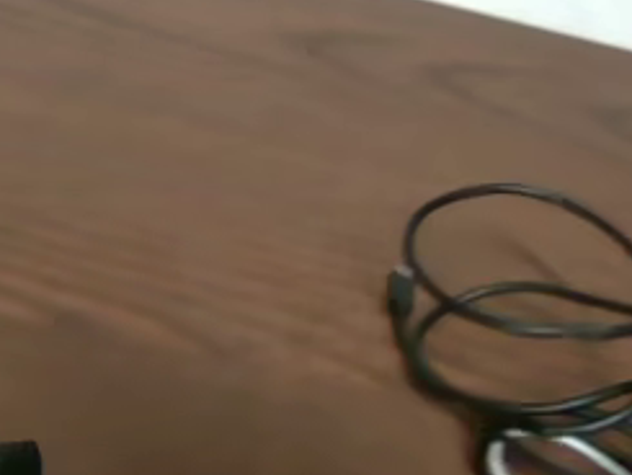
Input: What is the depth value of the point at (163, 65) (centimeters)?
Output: 48.4 centimeters
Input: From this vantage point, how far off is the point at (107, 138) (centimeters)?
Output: 43.1 centimeters
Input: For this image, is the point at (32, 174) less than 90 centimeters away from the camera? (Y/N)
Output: Y
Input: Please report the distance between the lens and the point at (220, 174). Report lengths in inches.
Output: 16.8 inches
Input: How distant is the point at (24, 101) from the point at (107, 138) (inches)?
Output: 1.9 inches
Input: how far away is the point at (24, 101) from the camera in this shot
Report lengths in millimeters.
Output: 440 millimeters
